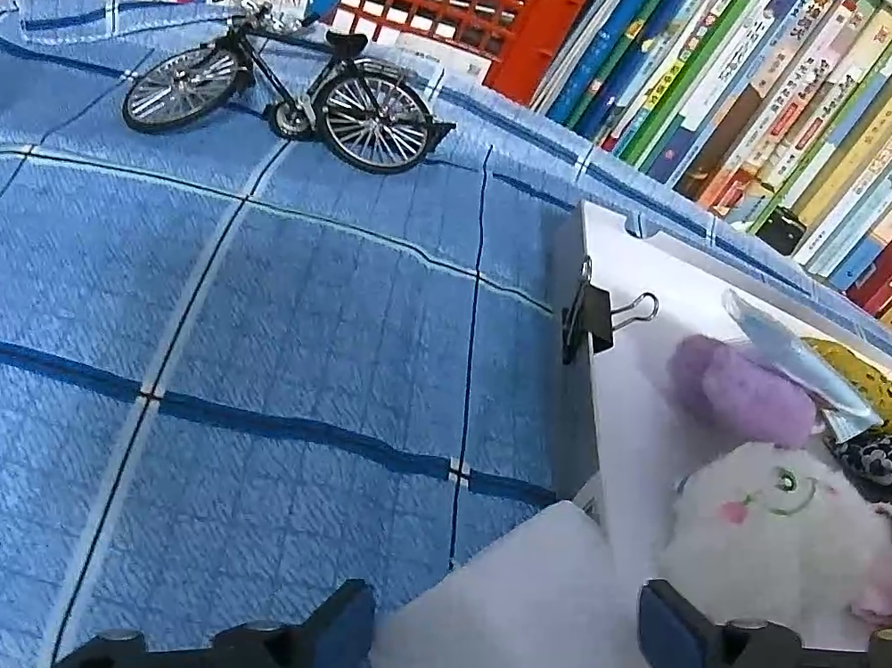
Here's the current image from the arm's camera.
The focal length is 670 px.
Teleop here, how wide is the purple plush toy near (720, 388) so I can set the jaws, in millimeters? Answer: ~29 millimeters
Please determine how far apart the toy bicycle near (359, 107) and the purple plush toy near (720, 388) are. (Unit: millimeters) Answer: ~234 millimeters
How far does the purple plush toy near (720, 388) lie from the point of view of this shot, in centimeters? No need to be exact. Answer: ~25 centimeters
